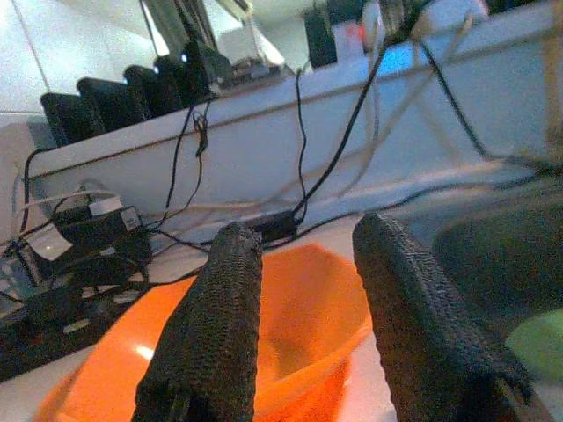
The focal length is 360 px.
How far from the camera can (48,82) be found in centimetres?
74.0

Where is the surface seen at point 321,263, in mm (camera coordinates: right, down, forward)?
(29, 38, 280)

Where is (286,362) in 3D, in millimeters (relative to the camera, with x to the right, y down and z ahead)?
(1, 108, 261)

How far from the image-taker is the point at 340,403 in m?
0.211

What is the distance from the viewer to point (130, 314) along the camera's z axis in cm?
27.4

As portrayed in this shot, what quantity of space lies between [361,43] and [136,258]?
49.0 centimetres

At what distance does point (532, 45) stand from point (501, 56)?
0.039 m

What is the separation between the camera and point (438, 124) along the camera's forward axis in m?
0.511

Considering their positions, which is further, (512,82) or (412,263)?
(512,82)

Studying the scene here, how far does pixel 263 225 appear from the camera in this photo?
1.803ft

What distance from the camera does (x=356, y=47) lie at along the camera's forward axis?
1.793ft

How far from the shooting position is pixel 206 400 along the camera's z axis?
5.5cm

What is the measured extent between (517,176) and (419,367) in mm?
555

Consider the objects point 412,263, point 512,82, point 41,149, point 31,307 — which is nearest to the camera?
point 412,263

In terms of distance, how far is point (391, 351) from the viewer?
0.239 ft

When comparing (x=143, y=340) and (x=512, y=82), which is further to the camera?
(x=512, y=82)

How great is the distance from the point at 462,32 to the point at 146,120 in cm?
51.9

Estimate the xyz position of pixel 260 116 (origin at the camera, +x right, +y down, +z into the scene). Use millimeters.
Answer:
(-37, -154, 552)

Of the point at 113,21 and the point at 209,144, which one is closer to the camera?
the point at 209,144

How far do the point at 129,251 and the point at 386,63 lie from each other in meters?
0.480

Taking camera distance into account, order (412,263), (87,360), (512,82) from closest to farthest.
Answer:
(412,263), (87,360), (512,82)

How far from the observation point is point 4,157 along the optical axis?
0.617 m

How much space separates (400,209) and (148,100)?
1.567ft
